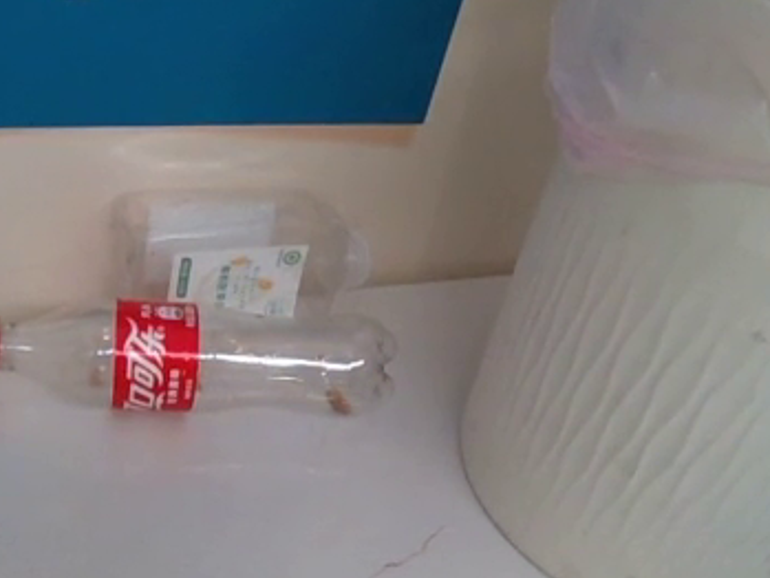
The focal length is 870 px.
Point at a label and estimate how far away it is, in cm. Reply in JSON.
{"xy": [157, 332], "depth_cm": 46.8}
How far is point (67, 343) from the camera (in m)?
0.481
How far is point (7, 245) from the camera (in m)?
0.508
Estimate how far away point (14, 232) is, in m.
0.504
